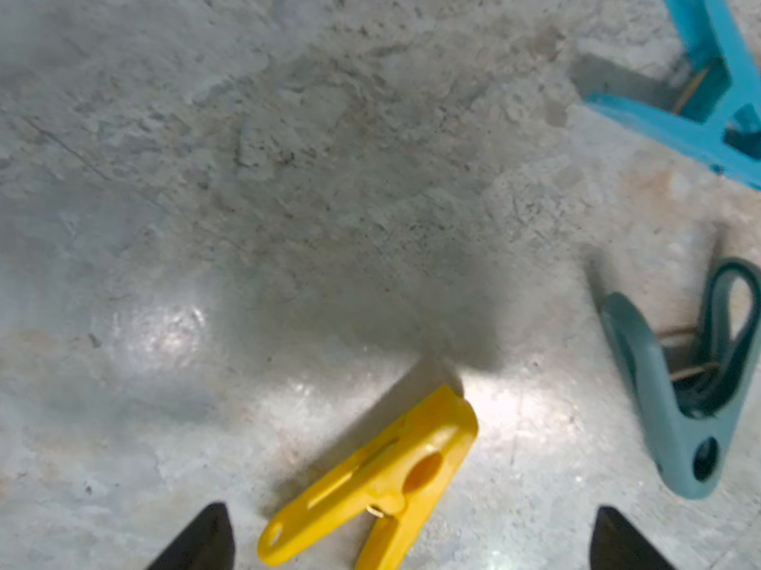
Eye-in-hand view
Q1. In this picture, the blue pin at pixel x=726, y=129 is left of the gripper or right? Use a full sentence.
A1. The lateral correction needed for the blue pin at pixel x=726, y=129 is to the right.

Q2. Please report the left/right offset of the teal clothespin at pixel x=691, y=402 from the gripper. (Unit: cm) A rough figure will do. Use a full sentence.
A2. In the left-right direction, the teal clothespin at pixel x=691, y=402 is displaced from the claw by 7 cm right.

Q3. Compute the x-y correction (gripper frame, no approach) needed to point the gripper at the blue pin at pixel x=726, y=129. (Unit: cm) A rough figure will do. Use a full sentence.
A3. It's 7 cm right and 6 cm up in the gripper's frame.

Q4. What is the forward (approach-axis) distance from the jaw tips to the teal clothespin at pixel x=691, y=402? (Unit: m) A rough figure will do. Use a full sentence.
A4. The forward offset of the teal clothespin at pixel x=691, y=402 from the gripper's fingertips along the approach axis is 0.03 m.

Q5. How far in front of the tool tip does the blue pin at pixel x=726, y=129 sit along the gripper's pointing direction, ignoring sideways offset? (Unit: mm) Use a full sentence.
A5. The along-axis distance from the fingertips to the blue pin at pixel x=726, y=129 works out to 46 mm.

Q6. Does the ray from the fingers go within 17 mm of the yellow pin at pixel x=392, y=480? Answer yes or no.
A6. yes

